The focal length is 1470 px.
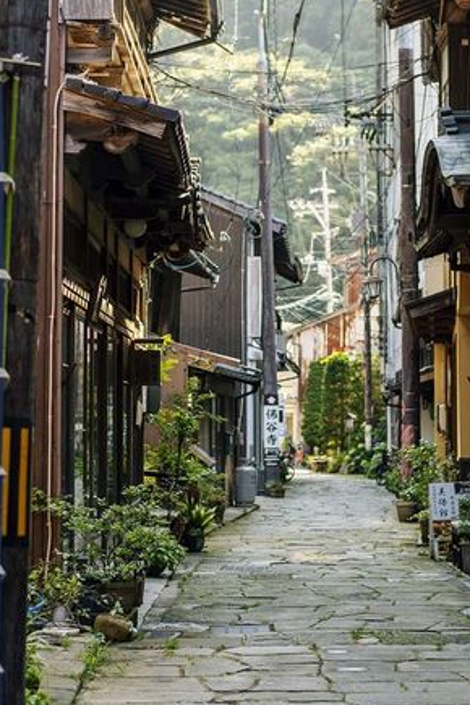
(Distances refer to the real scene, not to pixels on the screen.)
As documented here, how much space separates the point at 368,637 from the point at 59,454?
141 inches

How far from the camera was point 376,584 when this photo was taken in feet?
64.3

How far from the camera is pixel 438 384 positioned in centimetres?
3257

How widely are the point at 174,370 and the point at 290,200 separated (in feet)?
146

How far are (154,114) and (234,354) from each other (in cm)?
3187

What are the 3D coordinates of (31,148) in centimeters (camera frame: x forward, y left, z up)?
(794, 110, 110)

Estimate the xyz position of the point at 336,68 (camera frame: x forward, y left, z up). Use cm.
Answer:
(7269, -504, 1412)

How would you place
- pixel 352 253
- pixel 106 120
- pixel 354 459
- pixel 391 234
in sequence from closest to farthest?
pixel 106 120 < pixel 391 234 < pixel 354 459 < pixel 352 253

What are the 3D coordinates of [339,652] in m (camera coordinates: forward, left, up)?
(13.91, -0.98, -2.80)

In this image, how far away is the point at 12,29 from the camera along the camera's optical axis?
26.1ft

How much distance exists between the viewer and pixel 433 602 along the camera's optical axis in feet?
57.8

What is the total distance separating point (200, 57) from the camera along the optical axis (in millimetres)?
69794

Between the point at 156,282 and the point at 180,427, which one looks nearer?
the point at 180,427

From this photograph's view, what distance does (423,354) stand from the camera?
132 ft

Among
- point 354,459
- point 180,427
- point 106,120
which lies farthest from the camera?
point 354,459

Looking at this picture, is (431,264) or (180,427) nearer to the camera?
(180,427)

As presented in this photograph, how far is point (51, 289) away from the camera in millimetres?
13958

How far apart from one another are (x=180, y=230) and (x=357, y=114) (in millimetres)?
18638

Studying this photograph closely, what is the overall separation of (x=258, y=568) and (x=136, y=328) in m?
5.43

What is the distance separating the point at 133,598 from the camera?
15279 millimetres

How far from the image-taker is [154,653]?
44.8ft

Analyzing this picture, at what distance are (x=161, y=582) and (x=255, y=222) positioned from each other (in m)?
26.9

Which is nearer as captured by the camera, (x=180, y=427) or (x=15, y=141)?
(x=15, y=141)
